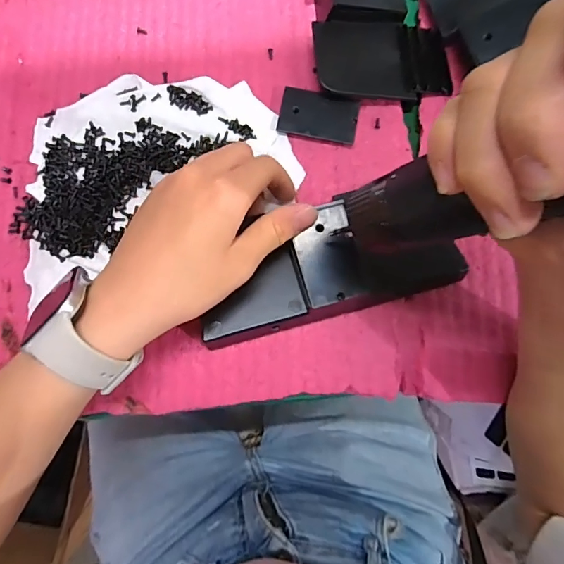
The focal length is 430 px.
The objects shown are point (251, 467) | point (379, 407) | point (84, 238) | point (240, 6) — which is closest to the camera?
point (84, 238)

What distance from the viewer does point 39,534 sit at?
33.69 inches

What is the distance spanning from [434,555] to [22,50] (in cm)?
53.4

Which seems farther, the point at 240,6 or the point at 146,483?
the point at 146,483

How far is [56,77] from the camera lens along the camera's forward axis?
0.297 meters

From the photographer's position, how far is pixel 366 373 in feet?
0.949

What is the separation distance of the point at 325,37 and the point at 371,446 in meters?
0.391

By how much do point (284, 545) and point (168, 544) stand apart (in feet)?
0.436

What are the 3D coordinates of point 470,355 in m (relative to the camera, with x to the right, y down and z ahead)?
(0.115, 0.041, 0.290)

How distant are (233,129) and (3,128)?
170mm

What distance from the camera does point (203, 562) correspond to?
40.4 centimetres

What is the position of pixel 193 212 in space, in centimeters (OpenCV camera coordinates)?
(-4.6, -3.7, 21.6)

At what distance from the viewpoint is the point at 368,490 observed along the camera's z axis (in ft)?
1.538

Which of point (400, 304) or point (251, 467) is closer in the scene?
point (400, 304)

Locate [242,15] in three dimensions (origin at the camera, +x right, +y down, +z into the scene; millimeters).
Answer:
(-31, -212, 312)

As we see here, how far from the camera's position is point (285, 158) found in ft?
0.974

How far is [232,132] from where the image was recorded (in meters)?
0.293

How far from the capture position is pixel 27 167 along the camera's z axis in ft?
0.951

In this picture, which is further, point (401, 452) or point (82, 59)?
point (401, 452)

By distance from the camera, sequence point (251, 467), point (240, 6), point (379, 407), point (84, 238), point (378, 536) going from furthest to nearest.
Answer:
point (379, 407) > point (251, 467) > point (378, 536) > point (240, 6) > point (84, 238)

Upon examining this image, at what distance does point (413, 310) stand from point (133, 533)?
1.236 ft

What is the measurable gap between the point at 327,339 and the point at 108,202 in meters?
0.171

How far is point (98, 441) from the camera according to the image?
0.530 m
